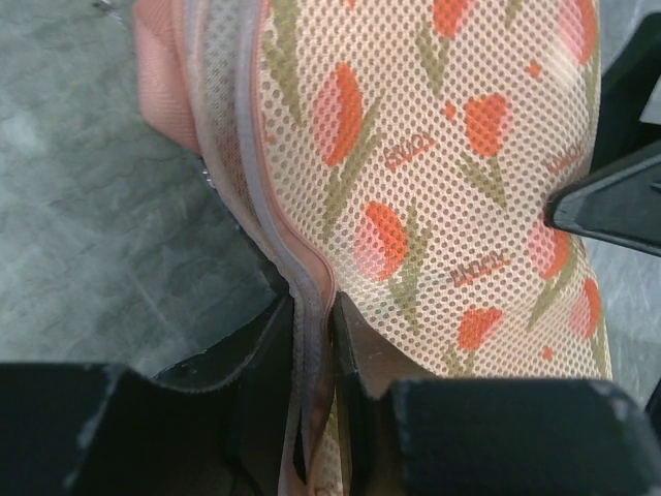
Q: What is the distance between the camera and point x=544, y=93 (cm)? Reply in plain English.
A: 15.4 cm from the camera.
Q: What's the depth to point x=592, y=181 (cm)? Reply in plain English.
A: About 14.2 cm.
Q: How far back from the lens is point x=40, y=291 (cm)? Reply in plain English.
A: Somewhere near 11.1 cm.
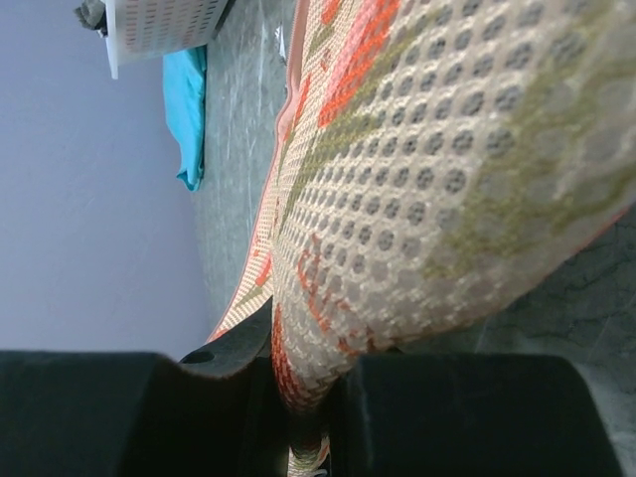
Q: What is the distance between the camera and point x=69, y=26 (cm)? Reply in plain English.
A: 66.5 cm from the camera.
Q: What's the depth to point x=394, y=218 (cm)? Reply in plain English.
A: About 6.1 cm.
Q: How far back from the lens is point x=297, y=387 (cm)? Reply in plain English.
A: Somewhere near 7.6 cm.
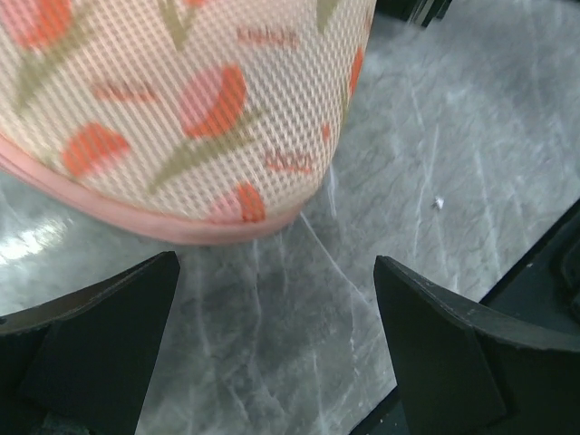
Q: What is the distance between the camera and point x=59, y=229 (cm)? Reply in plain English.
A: 14.6 cm from the camera.
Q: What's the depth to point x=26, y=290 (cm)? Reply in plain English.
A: About 13.9 cm.
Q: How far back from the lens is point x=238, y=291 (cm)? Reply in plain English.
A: Somewhere near 17.4 cm.
